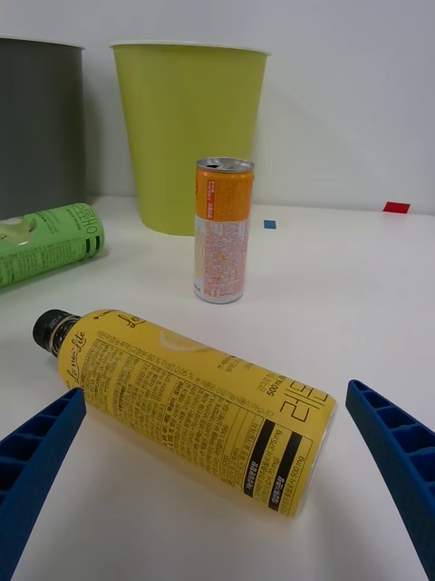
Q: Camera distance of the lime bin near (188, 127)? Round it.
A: Estimated at 42 cm.
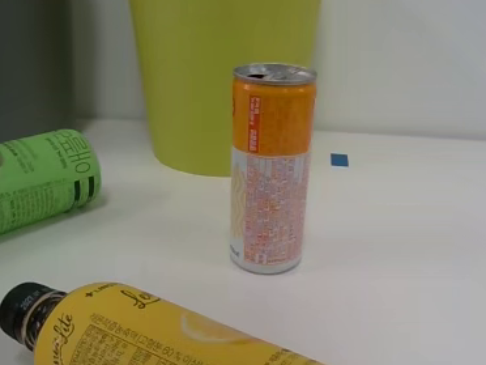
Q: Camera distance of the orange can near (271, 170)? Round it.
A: Estimated at 32 cm.
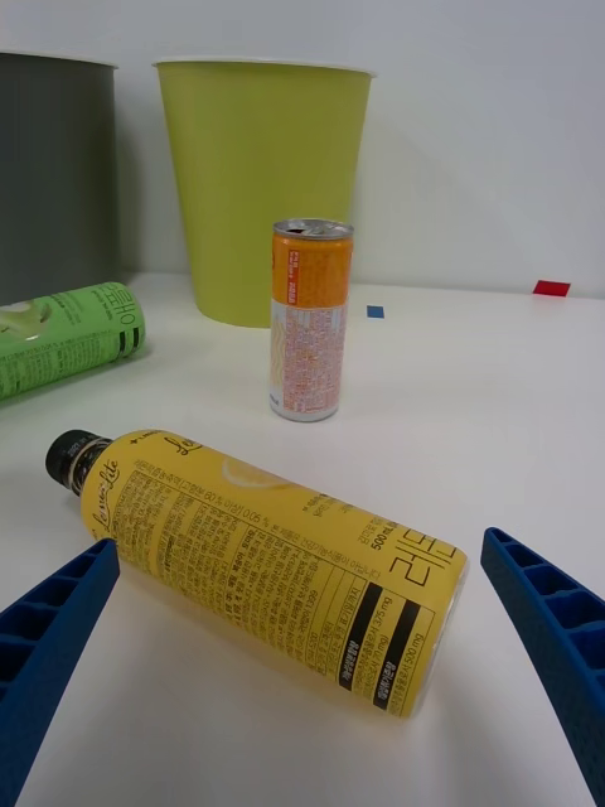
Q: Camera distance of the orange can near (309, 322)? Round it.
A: Estimated at 32 cm.
